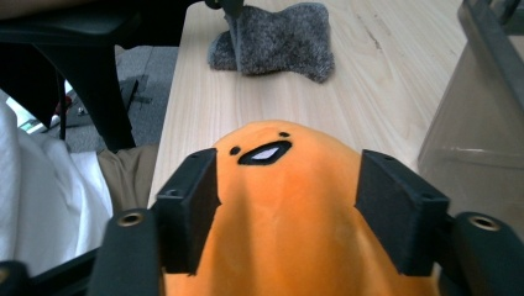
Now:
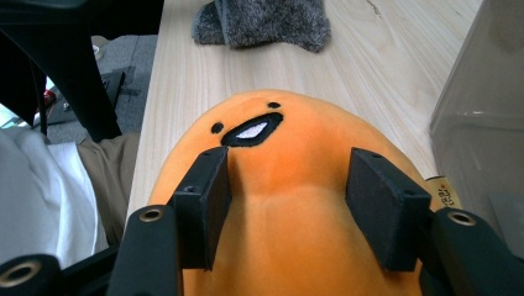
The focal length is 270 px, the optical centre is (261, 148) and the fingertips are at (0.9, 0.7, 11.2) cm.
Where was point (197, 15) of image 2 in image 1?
[213, 43]
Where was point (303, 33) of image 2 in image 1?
[309, 65]
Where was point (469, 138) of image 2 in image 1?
[453, 171]
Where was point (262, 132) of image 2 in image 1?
[274, 155]
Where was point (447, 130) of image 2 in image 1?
[434, 162]
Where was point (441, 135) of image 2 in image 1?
[428, 166]
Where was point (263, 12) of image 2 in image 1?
[274, 45]
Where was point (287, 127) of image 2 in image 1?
[295, 152]
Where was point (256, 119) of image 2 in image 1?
[269, 144]
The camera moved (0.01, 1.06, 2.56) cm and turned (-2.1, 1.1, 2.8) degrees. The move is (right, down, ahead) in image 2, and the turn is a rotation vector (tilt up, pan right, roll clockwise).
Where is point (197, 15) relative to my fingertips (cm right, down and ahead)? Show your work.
Match in image 1: (213, 43)
Lens distortion: small
With the camera's turn undone = (213, 43) rotated by (2.1, -1.1, -2.8) degrees = (201, 34)
Shift in y = 34 - 15 = 19 px
Pixels from centre = 34 - 148 = -114 px
Depth = (focal length * move down - pixels from centre * move ahead) / shift = (270 * 1.06 - (-114) * 2.56) / 19 = (286.2 - (-291.84)) / 19 = 578.04 / 19 = 30.4 cm
Right of the camera ≈ -7.4 cm
Down from the camera ≈ -15.1 cm
Offset = (right, down, depth) - fingertips = (-7.4, -15.1, 30.4) - (0.9, 0.7, 11.2) = (-8.3, -15.8, 19.2) cm
Between the fingers? no
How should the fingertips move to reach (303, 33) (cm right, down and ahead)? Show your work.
Match in image 1: (309, 65)
Lens distortion: small
With the camera's turn undone = (309, 65) rotated by (2.1, -1.1, -2.8) degrees = (300, 52)
Shift in y = 52 - 33 = 19 px
Pixels from centre = 52 - 148 = -96 px
Depth = (focal length * move down - pixels from centre * move ahead) / shift = (270 * 1.06 - (-96) * 2.56) / 19 = (286.2 - (-245.76)) / 19 = 531.96 / 19 = 28.0 cm
Right of the camera = (x - centre x) * depth / focal length = (303 - 261) * 28.0 / 270 = 4.4 cm
Down from the camera = (y - centre y) * depth / focal length = (33 - 148) * 28.0 / 270 = -11.9 cm
Offset = (right, down, depth) - fingertips = (4.4, -11.9, 28.0) - (0.9, 0.7, 11.2) = (3.5, -12.6, 16.8) cm
Between the fingers? no
